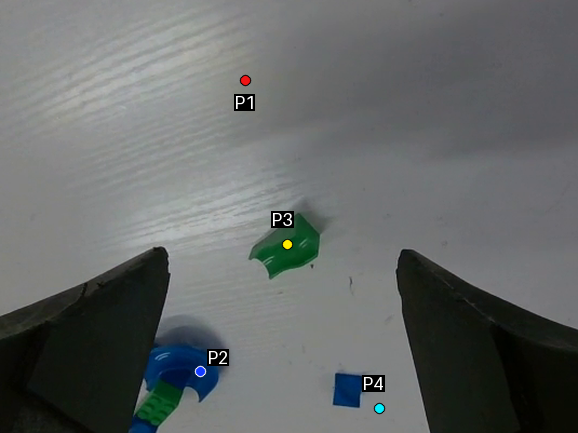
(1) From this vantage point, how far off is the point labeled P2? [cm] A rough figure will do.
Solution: 24
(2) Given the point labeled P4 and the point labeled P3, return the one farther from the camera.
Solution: point labeled P4
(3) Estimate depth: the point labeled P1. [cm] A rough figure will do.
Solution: 17
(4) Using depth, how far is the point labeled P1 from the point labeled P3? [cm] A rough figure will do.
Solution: 7
